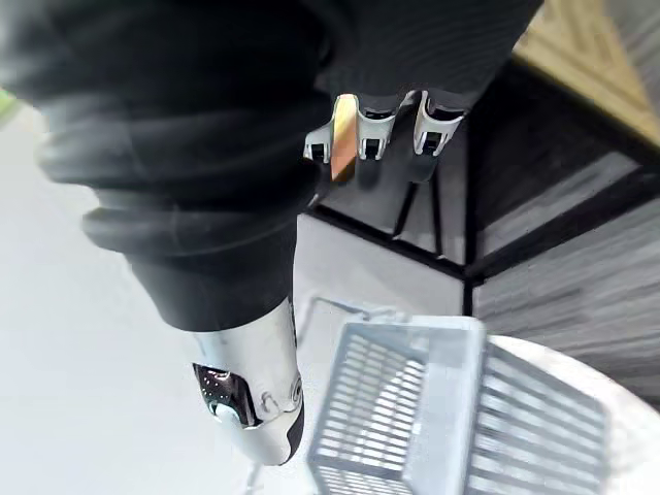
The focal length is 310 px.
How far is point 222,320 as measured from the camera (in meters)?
0.081

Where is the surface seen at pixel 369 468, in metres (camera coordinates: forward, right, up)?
(0.570, 0.088, -0.386)

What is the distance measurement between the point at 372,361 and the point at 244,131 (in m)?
0.621

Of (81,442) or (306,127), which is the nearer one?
(306,127)

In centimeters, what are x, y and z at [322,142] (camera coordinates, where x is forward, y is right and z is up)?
(13.7, 0.0, 5.1)

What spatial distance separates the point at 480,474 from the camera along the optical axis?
0.284m

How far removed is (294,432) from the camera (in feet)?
0.360

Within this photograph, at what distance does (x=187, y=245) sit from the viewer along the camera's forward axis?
0.204 ft

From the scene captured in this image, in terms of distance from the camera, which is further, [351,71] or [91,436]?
[91,436]

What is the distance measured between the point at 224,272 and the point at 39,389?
0.869 metres

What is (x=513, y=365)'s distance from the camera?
1.055 ft

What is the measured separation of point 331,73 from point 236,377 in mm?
81

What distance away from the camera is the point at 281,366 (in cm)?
9.8

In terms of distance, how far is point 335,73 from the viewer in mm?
57

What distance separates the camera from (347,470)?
56.3 centimetres

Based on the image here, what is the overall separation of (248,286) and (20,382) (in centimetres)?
88.3

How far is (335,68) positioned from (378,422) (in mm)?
651

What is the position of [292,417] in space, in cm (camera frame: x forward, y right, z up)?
(10.5, -1.0, -5.4)

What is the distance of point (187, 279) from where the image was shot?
71mm

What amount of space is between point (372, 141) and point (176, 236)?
0.370 ft
